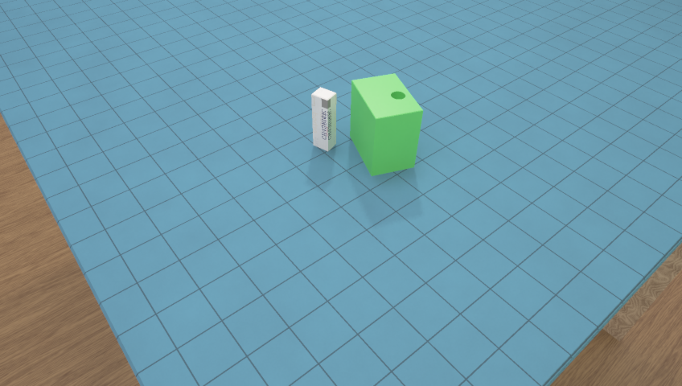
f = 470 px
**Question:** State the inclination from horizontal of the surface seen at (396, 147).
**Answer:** 90°

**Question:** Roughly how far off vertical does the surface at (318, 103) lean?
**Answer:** 0°

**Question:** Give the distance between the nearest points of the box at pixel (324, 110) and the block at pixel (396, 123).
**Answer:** 1.7 cm

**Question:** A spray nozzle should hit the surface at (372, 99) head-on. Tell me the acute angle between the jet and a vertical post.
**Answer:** 0°

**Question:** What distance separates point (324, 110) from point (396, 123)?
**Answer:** 6.8 cm

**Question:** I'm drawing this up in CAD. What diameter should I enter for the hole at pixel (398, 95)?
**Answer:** 1.3 cm

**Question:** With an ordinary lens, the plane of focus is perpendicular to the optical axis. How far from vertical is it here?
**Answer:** 44°

